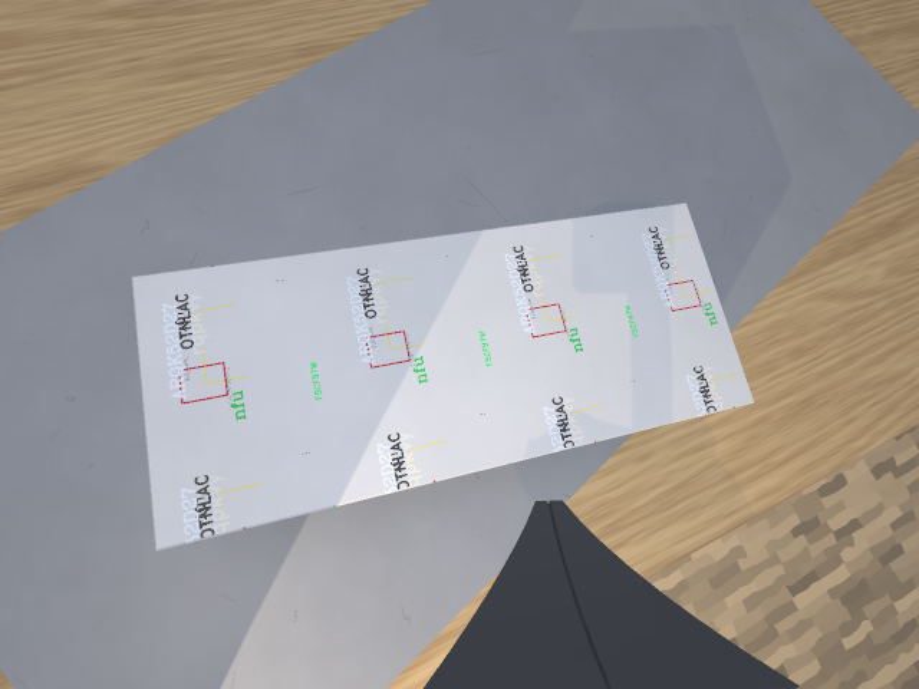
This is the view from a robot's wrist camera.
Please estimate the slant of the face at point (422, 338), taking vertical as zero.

90°

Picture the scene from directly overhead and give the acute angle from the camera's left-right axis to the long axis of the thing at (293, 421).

13°

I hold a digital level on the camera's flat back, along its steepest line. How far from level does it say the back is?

15°

